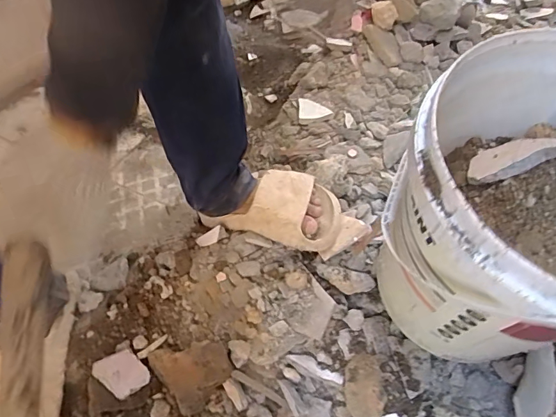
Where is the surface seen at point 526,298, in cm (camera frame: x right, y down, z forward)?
(20.3, 7.3, 32.6)

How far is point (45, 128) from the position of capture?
13.63 inches

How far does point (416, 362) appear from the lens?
24.28 inches

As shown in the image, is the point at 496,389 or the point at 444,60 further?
the point at 444,60

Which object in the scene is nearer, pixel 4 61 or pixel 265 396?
pixel 265 396

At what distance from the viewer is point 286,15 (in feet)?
3.894

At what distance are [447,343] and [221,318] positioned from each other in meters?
0.362

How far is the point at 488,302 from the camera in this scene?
37.8cm

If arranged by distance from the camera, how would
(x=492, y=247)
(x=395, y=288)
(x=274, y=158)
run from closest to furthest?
1. (x=492, y=247)
2. (x=395, y=288)
3. (x=274, y=158)

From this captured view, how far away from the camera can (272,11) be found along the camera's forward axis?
1.189 m

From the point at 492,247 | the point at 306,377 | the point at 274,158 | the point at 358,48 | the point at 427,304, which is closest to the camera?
the point at 492,247

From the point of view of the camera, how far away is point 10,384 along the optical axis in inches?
14.63

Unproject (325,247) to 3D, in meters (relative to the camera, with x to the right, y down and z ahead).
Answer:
(0.080, 0.064, 0.690)

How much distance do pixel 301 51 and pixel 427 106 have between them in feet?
2.535

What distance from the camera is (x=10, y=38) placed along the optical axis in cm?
100.4

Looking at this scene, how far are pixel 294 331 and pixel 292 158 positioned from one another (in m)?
0.335

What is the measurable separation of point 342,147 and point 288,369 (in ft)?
1.360

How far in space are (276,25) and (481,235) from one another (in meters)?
0.995

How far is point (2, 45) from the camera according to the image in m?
0.995

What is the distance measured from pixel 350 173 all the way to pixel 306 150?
0.102 m

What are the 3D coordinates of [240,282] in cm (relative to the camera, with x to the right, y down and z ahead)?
(-5.8, 12.1, 70.7)

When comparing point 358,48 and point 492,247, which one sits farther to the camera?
point 358,48

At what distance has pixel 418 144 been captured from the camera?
0.395 m
